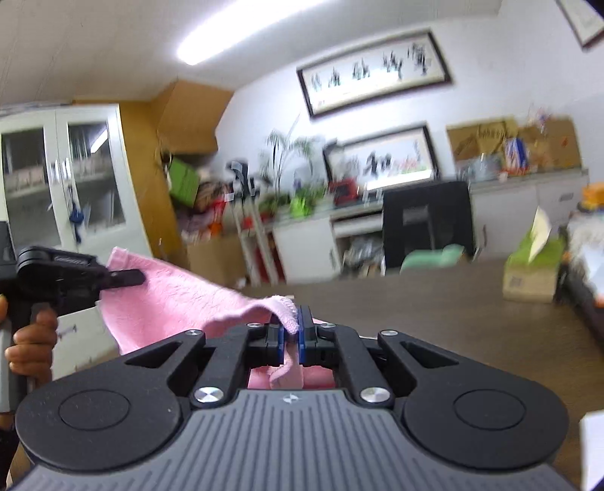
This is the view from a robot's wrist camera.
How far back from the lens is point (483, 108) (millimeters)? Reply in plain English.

Looking through the camera, point (483, 108) is about 1488 mm away.

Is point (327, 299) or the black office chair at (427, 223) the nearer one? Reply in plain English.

Between point (327, 299) and the black office chair at (427, 223), the one more in the foreground is point (327, 299).

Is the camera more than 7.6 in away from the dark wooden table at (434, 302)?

Yes

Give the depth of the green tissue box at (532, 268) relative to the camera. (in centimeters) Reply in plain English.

From where the picture was taken, the green tissue box at (532, 268) is about 30.6 cm away.

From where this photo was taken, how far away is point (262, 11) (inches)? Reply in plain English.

The camera is separated from point (262, 11) by 47.0 in.

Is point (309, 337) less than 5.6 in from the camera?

Yes

